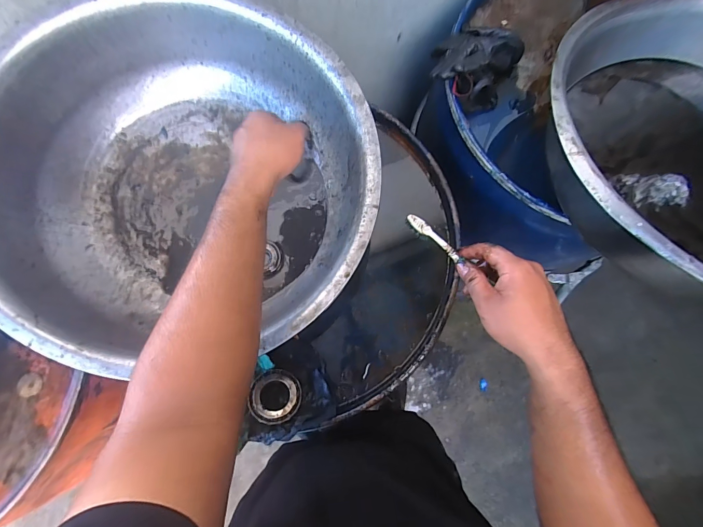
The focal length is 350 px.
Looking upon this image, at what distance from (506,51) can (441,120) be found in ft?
0.486

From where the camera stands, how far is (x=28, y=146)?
48.6cm

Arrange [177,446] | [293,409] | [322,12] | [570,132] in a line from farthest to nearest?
[322,12] > [293,409] > [570,132] > [177,446]

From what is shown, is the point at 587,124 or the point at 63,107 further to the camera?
the point at 587,124

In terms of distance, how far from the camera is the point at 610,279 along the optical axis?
121.6 cm

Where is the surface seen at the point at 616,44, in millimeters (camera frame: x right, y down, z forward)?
(419, -346, 550)

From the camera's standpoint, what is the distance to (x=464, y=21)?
646 mm

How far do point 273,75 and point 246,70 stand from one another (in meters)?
0.051

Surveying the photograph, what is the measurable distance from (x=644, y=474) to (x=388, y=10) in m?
1.725

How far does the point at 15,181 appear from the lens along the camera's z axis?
470 millimetres

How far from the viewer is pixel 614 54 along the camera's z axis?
0.561 metres

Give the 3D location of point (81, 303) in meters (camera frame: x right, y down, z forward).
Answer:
(-0.364, 0.054, 0.468)

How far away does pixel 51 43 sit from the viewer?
0.458 m

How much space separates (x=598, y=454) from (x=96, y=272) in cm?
64.9

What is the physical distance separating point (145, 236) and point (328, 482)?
45.1cm

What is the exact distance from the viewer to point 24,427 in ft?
1.629

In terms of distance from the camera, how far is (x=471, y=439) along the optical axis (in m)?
1.296

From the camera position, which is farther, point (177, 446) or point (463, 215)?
point (463, 215)

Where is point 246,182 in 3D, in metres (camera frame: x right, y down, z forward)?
(-0.100, -0.077, 0.332)

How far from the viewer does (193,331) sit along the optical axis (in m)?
0.276

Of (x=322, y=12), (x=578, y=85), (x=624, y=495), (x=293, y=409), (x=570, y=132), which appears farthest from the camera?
(x=322, y=12)

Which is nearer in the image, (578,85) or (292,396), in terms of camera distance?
(292,396)

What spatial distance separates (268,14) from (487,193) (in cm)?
44.2
